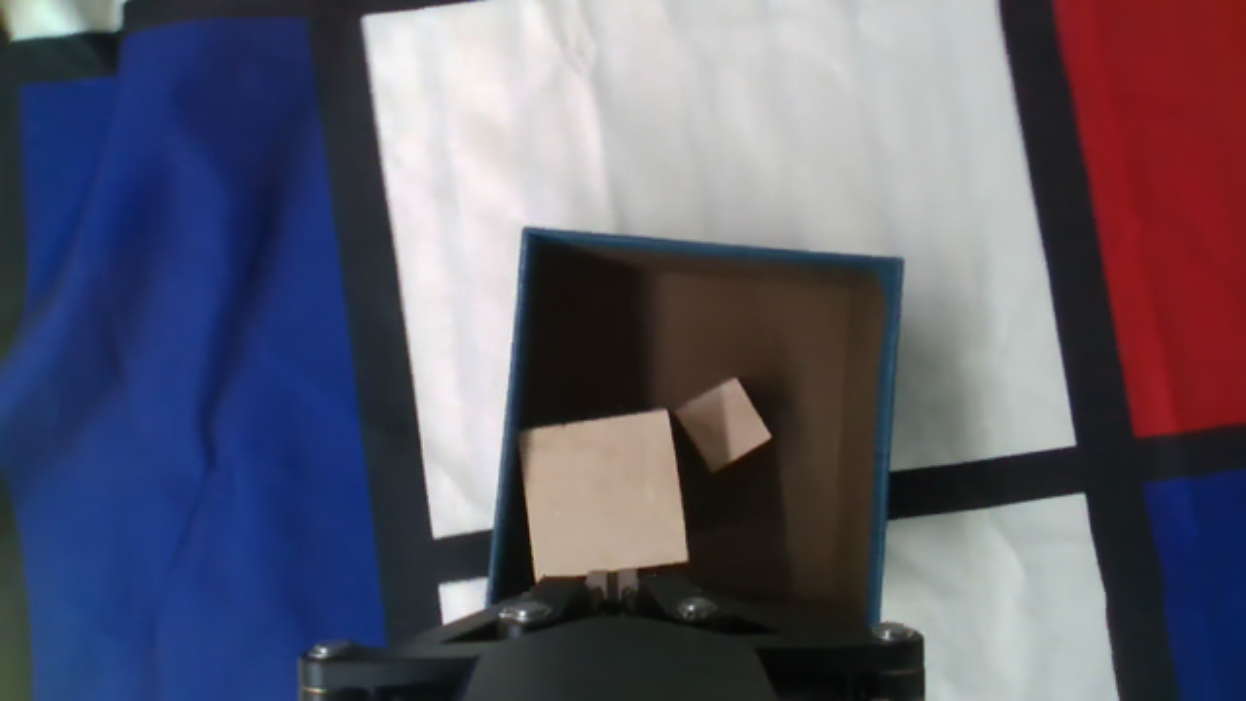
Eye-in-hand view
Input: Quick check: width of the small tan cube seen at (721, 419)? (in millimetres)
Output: 29
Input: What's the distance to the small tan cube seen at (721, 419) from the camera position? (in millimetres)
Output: 371
